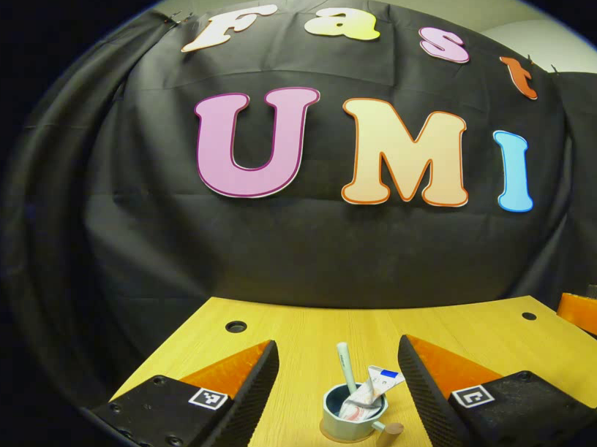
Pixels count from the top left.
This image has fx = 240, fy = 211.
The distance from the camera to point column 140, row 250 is 21.7 inches.
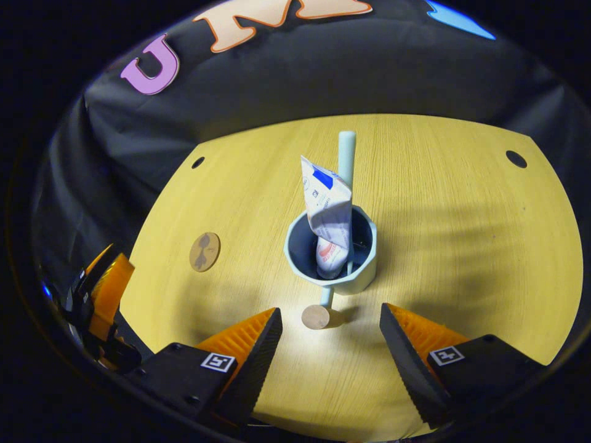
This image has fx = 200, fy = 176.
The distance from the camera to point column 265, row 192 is 14.6 inches.
